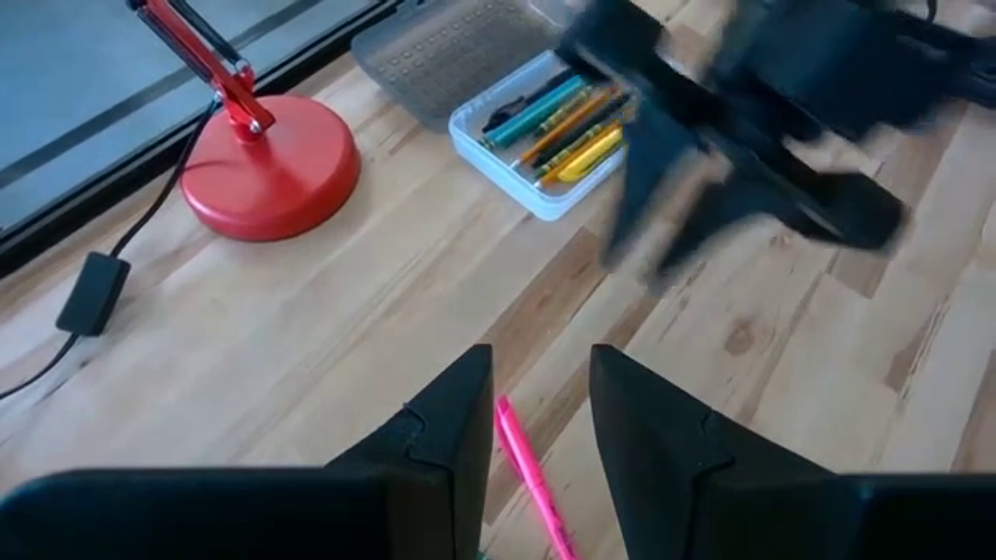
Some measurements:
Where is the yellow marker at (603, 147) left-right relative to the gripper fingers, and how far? Maybe 0.08 metres to the right.
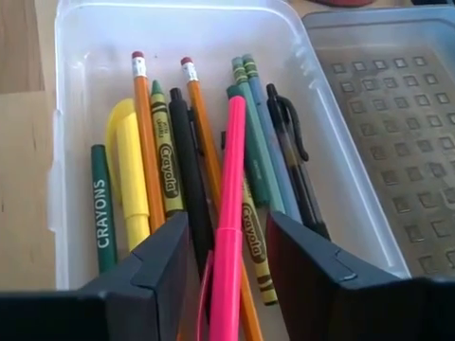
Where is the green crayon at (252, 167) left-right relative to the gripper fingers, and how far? Maybe 0.02 metres to the right.
